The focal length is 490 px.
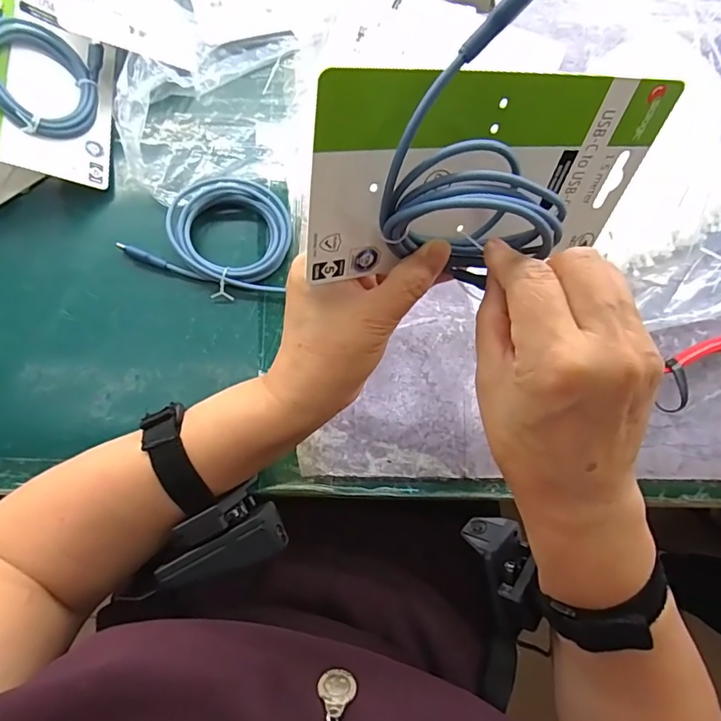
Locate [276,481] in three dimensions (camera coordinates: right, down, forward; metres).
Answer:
(-0.060, 0.087, 0.352)

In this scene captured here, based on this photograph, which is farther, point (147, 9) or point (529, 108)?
point (147, 9)

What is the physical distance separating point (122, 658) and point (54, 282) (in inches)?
11.53

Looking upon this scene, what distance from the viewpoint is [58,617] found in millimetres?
280

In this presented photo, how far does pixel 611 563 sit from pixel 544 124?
206mm

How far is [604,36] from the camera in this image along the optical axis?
420 millimetres

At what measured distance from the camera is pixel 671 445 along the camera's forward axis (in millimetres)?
357

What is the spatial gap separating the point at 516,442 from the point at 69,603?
26.9 centimetres

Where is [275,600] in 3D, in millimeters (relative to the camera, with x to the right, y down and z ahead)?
(-59, 168, 344)

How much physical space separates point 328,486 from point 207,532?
100mm

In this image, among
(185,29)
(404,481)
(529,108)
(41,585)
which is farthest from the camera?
(185,29)

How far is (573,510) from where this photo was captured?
0.217 metres

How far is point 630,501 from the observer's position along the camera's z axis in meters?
0.226

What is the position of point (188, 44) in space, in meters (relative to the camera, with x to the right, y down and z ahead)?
(-0.138, -0.254, 0.394)

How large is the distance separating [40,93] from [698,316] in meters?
0.527

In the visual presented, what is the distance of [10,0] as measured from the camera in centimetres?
36.2

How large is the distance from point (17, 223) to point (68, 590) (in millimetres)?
281

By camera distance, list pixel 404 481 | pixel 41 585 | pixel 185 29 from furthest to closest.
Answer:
pixel 185 29, pixel 404 481, pixel 41 585

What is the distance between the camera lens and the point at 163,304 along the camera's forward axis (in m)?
0.374

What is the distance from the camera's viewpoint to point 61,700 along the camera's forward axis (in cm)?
16.8

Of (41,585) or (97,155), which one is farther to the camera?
(97,155)

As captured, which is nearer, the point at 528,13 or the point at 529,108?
the point at 529,108

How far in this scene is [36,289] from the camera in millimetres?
376
